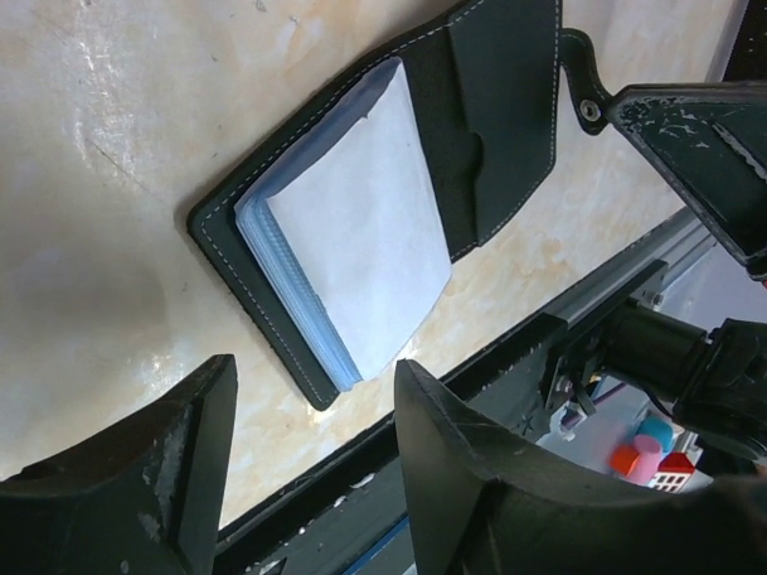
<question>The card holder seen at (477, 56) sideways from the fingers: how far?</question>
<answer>Right by 53 millimetres</answer>
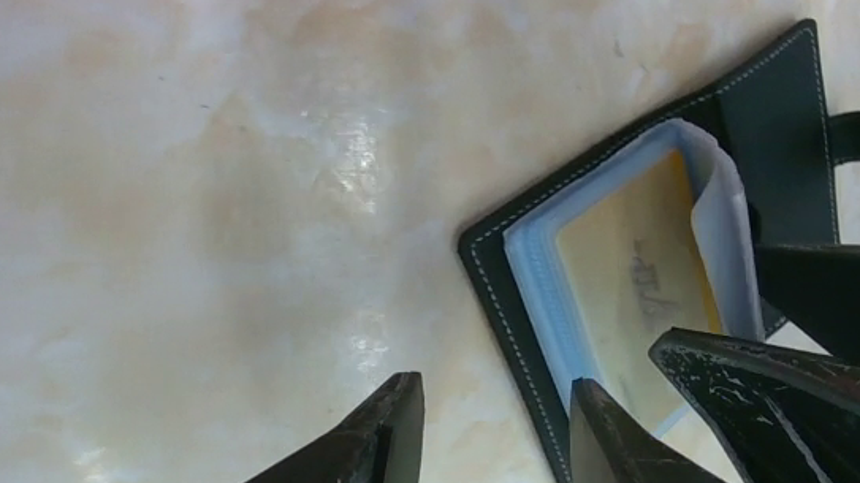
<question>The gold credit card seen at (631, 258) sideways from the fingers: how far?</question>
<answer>Right by 42 millimetres</answer>
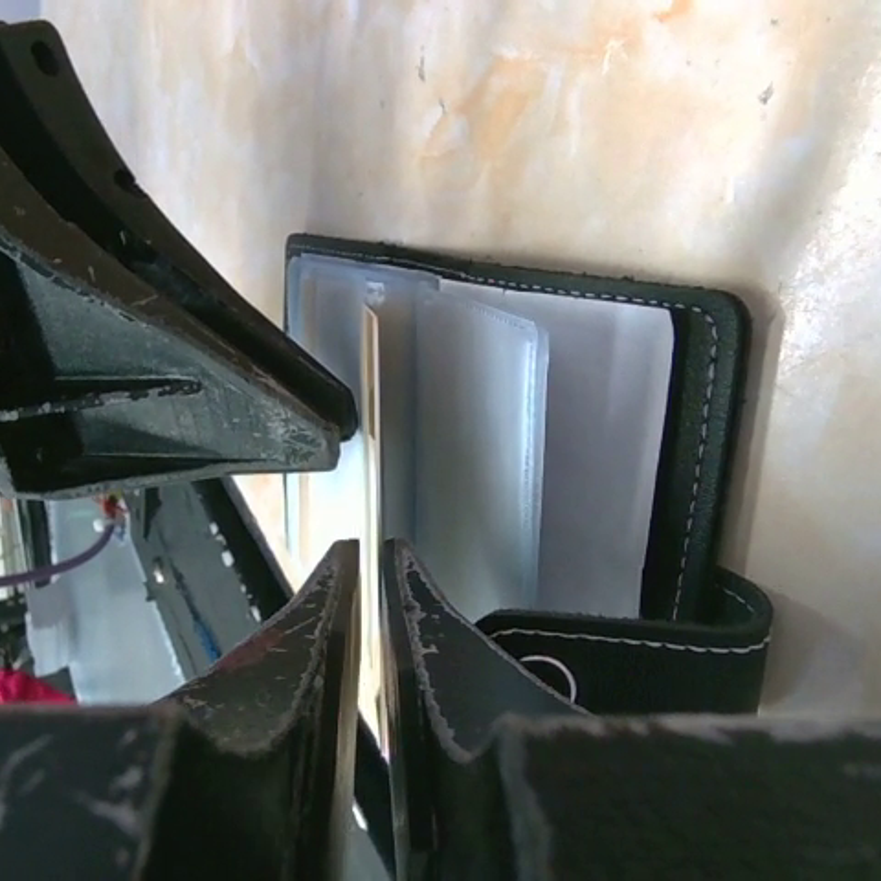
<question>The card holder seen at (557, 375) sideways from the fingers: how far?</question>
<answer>Right by 32 millimetres</answer>
